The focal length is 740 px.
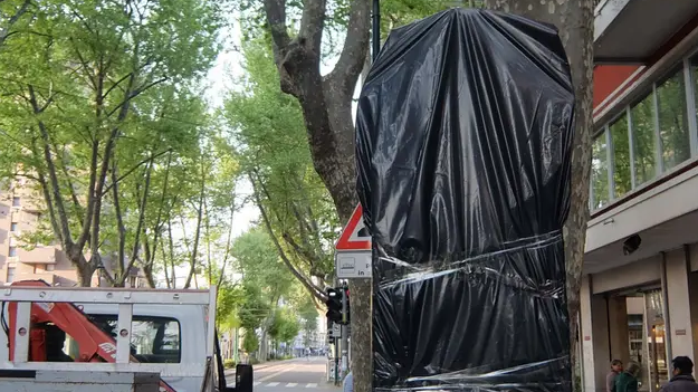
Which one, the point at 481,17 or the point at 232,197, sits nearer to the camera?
the point at 481,17

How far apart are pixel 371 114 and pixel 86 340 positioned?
4.82m

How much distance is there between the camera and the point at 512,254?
2.17 m

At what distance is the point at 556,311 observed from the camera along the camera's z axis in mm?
2152

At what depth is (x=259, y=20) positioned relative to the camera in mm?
12773

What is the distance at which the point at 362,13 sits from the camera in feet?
31.7

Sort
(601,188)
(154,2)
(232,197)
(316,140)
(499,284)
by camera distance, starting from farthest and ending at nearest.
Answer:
1. (232,197)
2. (154,2)
3. (601,188)
4. (316,140)
5. (499,284)

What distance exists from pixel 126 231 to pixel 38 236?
3643mm

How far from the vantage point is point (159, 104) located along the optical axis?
22104 millimetres

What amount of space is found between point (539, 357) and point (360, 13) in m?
8.10

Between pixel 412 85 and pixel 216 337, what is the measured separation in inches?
191

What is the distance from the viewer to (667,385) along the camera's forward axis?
7068mm

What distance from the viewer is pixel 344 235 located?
20.2ft

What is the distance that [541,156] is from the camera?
228 centimetres

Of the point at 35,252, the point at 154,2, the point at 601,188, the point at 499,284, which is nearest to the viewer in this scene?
the point at 499,284

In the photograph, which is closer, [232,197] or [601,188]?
[601,188]

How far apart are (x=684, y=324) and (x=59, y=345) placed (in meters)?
9.55

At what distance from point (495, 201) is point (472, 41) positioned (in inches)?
20.4

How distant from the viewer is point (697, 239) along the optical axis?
38.1ft

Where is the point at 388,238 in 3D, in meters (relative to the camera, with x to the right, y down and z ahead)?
(0.12, 0.13, 2.25)

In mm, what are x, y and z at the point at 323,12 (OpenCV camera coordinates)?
(-303, -2163, 8824)

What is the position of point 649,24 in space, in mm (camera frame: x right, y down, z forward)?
(4304, -2461, 10697)

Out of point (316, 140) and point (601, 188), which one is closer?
point (316, 140)
